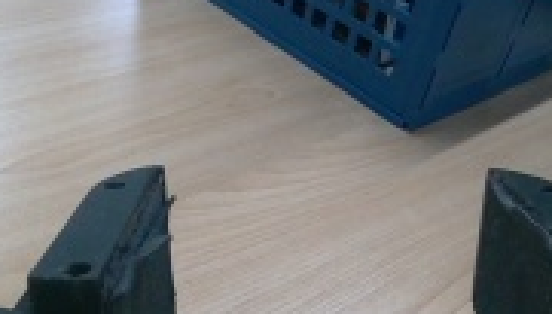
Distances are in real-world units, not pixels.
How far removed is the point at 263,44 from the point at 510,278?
0.344m

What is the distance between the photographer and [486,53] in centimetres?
38.7

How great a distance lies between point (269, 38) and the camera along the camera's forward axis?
1.403ft

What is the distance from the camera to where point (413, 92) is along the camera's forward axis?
1.191 feet

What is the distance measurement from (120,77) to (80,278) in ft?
0.977

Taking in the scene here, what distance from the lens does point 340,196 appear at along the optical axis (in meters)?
0.312

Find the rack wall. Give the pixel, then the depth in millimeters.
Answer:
(355,1), 376 millimeters

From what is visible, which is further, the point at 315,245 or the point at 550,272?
the point at 315,245

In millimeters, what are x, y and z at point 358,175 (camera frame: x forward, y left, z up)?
(329, -41, -10)

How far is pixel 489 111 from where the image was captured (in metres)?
0.412

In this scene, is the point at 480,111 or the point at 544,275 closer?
the point at 544,275

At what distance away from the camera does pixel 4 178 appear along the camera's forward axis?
0.913ft

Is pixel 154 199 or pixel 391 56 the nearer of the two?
pixel 154 199

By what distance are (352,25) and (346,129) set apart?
0.201 ft

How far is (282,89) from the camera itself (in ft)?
1.258

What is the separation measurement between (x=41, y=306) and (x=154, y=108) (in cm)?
27.3

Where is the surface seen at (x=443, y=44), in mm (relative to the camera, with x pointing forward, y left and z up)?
(344, -86, 57)

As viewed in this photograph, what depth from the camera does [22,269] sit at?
0.240 m
